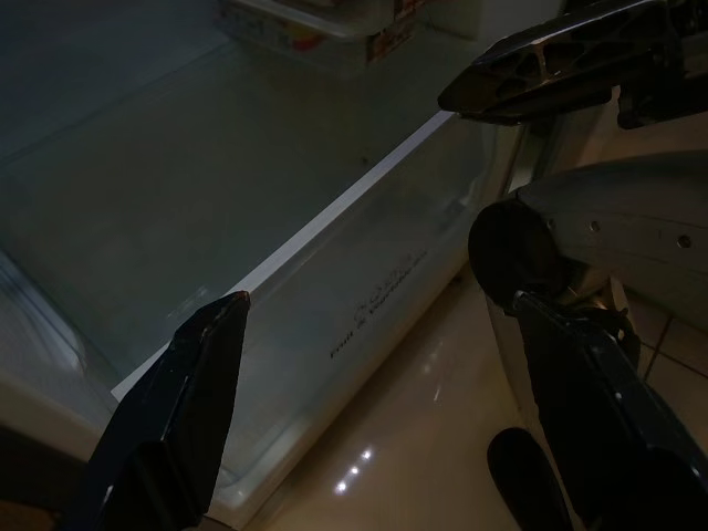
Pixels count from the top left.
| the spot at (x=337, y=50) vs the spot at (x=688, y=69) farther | the spot at (x=337, y=50) |
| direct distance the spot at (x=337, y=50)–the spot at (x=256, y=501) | 439 mm |
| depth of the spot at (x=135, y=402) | 71 mm |
